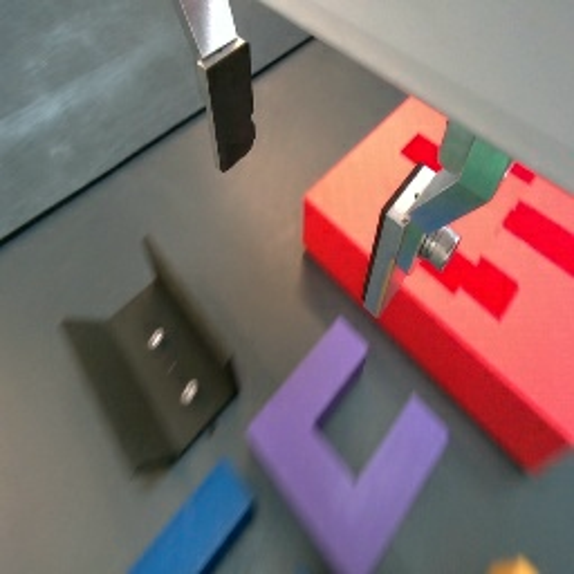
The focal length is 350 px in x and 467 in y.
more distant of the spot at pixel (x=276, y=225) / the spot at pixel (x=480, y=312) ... the spot at pixel (x=276, y=225)
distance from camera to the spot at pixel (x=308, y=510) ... 0.217 m
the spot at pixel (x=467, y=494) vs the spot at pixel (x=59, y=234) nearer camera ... the spot at pixel (x=467, y=494)
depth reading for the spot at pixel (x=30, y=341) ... 0.311 m
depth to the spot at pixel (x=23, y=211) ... 0.366 m
